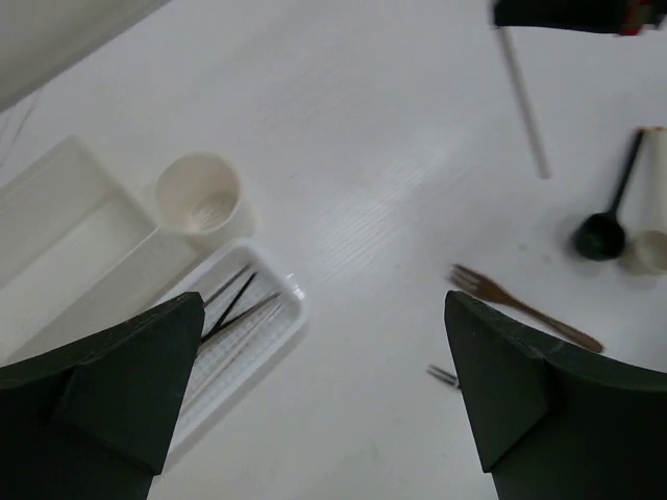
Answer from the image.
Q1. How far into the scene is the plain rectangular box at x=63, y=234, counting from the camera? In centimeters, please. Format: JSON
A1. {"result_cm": 41.3}

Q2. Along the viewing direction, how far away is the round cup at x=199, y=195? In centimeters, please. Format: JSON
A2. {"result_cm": 41.3}

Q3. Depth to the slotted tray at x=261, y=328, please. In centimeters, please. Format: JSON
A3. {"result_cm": 39.7}

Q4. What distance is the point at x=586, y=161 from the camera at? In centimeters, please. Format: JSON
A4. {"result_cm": 44.2}

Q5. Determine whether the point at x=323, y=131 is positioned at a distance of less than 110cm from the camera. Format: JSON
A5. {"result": true}

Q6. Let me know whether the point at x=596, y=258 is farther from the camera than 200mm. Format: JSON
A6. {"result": true}

